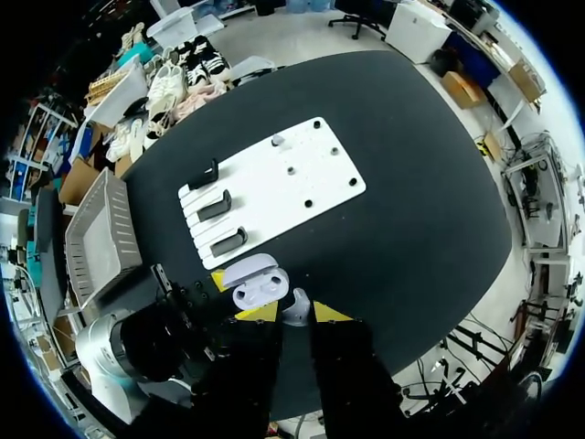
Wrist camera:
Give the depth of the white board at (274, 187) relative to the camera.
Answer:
It's roughly 30.0 cm from the lens.
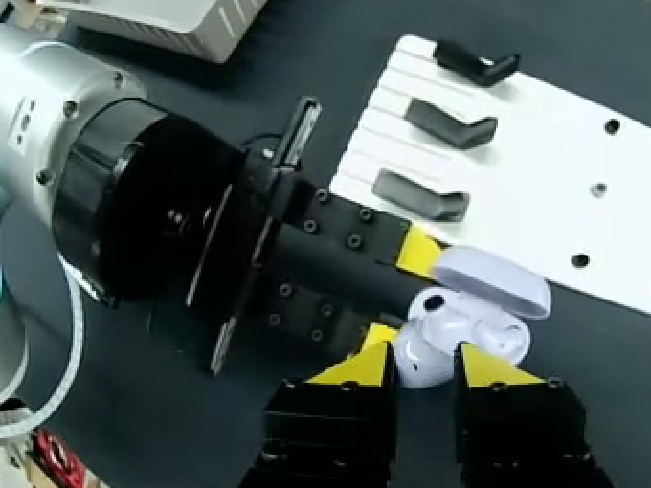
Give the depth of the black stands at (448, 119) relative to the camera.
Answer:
It's roughly 27.6 cm from the lens.
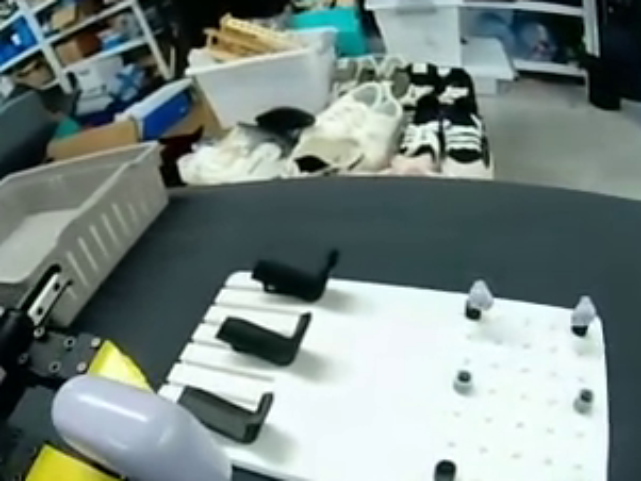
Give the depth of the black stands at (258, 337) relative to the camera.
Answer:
It's roughly 28.4 cm from the lens.
